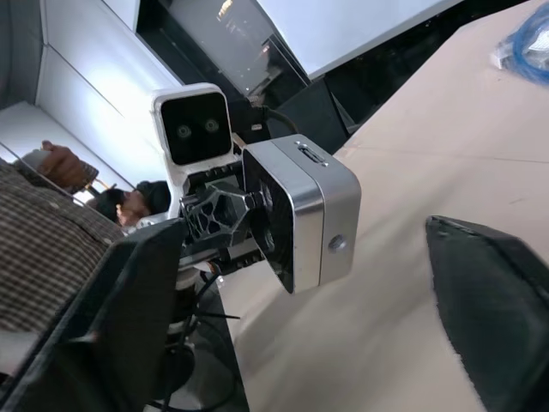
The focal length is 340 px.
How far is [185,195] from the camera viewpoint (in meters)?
0.213

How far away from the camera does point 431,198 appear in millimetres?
396

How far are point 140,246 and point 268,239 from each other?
71 millimetres

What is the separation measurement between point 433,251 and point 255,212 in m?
0.073

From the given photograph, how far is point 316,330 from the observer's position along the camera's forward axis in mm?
363

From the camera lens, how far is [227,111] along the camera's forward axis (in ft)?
0.724

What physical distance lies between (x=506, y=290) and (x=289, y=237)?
65 millimetres

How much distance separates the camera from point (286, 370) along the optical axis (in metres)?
0.354

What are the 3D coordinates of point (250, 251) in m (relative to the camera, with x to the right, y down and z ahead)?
(-0.011, 0.026, 0.184)

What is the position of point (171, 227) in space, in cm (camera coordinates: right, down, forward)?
(-2.7, 0.6, 9.2)

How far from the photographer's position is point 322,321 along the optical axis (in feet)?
1.198

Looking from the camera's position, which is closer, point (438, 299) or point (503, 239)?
point (503, 239)

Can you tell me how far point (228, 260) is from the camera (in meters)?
0.184

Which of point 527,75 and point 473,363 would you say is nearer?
point 473,363

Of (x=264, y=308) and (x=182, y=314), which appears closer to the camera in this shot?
(x=182, y=314)

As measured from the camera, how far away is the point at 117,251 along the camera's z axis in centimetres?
7.3

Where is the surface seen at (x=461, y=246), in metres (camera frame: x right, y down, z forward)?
(0.045, 0.010, 0.081)

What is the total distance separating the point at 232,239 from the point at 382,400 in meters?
0.184

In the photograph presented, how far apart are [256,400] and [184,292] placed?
138 mm

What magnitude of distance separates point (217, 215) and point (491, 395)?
0.138 metres

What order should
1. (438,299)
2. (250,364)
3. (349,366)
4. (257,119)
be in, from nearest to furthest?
(438,299)
(257,119)
(349,366)
(250,364)

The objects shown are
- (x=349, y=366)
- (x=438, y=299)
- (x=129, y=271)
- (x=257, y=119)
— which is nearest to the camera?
(x=129, y=271)

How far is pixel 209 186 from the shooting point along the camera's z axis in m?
0.197
